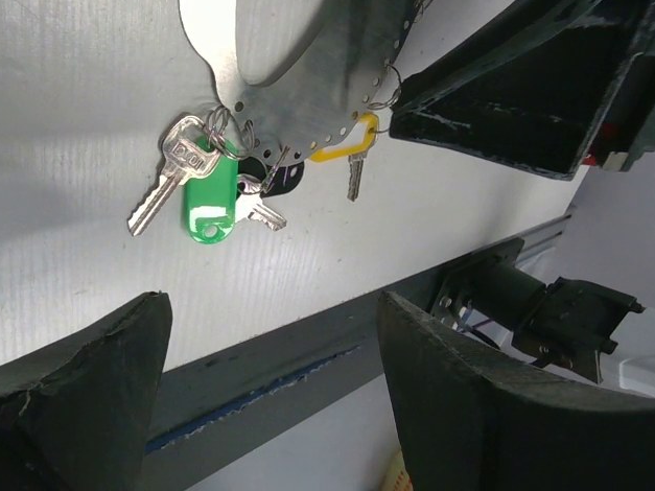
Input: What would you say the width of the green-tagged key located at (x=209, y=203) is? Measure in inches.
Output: 0.9 inches
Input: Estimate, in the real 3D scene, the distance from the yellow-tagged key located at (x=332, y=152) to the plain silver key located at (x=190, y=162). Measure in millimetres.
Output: 88 millimetres
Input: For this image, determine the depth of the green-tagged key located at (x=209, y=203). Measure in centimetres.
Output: 19.3 centimetres
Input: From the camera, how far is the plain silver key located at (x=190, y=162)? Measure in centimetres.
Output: 18.0 centimetres
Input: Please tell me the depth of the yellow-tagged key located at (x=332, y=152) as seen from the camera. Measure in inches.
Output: 9.4 inches
